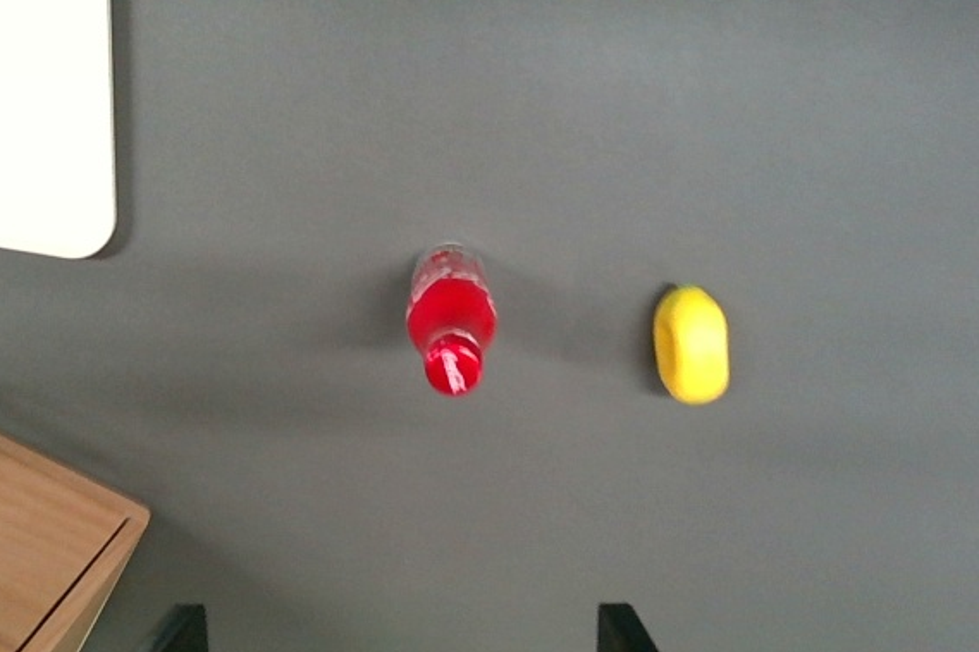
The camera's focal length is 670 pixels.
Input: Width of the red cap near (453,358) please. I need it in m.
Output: 0.026
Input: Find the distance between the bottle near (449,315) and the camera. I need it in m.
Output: 0.333
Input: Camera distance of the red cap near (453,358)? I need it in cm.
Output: 30.5
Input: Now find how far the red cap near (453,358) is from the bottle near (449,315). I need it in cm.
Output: 3.6
